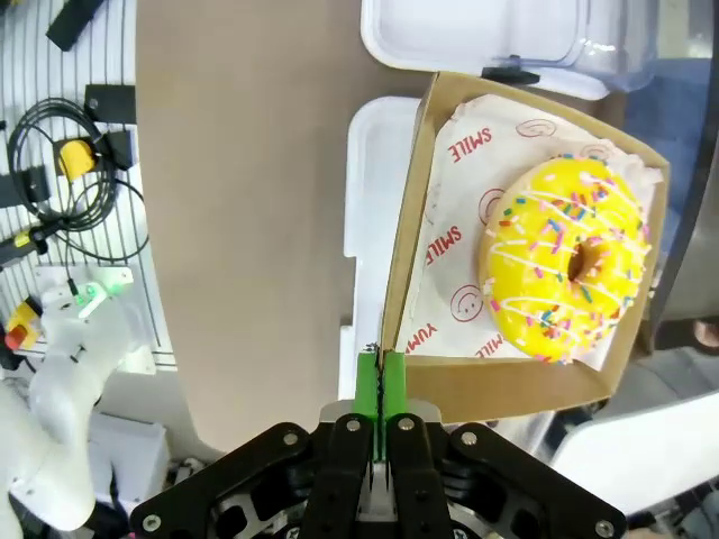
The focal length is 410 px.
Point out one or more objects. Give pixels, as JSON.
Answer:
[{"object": "yellow sprinkled donut", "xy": [566, 259]}]

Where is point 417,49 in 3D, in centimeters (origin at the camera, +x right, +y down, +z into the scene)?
(5.9, -23.4, 37.1)

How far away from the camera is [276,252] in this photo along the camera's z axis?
481 millimetres

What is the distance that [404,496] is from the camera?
82mm

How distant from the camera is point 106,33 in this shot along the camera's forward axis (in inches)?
17.69

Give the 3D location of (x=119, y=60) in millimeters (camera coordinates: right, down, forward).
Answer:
(-360, -326, 474)

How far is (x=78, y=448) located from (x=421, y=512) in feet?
1.926

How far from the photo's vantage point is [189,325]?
0.521 metres

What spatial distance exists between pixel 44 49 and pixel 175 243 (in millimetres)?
433

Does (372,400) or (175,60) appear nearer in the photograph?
(372,400)

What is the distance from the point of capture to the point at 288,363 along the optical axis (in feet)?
1.834

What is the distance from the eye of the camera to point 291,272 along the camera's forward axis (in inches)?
19.44

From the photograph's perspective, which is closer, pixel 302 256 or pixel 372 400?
pixel 372 400

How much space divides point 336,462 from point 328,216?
0.387 meters

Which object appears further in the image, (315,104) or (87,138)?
(87,138)

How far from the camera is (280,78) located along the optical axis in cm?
38.8

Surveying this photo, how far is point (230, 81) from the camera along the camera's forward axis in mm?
385

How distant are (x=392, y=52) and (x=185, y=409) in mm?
1876
